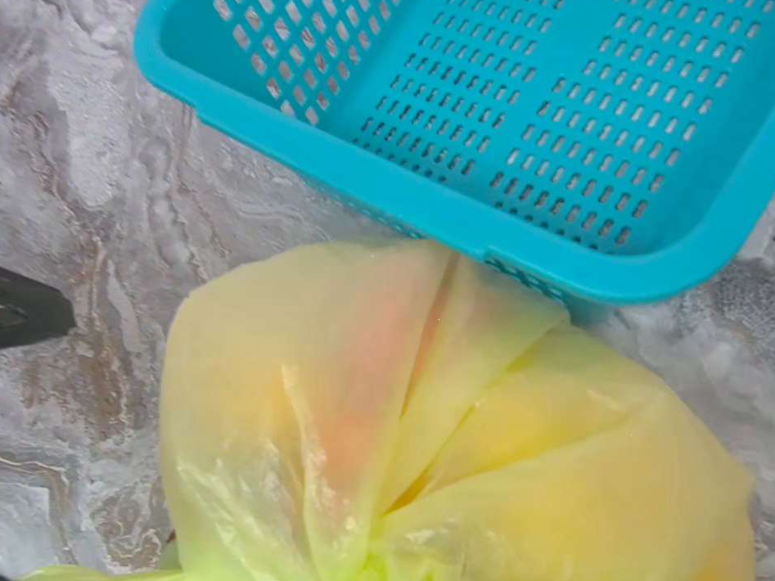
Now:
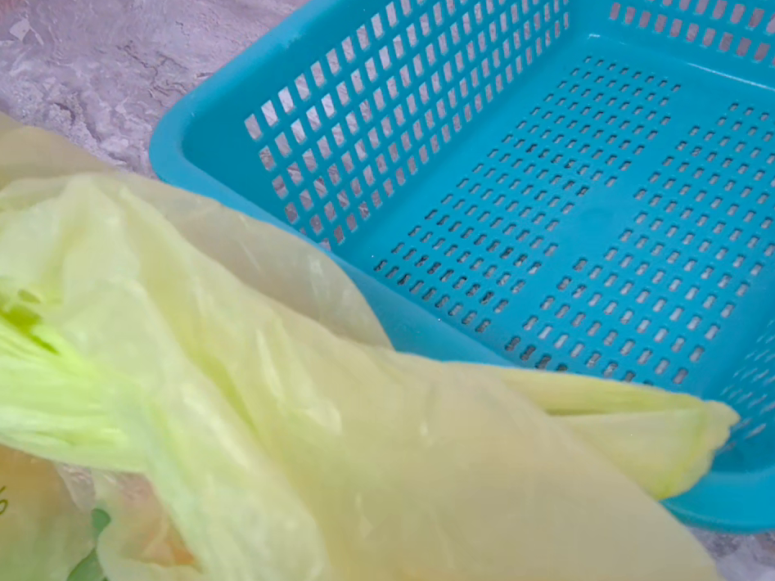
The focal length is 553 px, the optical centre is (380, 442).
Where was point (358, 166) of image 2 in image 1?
[330, 24]
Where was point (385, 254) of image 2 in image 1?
[370, 111]
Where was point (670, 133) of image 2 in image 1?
out of view
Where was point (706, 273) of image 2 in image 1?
[685, 70]
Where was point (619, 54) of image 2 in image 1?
out of view
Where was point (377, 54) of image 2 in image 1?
out of view
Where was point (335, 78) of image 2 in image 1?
out of view
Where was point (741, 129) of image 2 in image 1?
out of view
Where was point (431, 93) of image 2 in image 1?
out of view
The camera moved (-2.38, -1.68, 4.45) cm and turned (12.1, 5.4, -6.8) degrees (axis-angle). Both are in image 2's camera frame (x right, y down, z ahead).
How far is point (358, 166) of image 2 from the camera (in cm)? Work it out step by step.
In image 1: (330, 24)
Lens distortion: small, but non-square pixels can throw off triangulation
Depth ≈ 29.7 cm
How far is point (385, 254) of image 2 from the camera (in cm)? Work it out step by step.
In image 1: (370, 111)
Lens distortion: small, but non-square pixels can throw off triangulation
Depth ≈ 31.9 cm
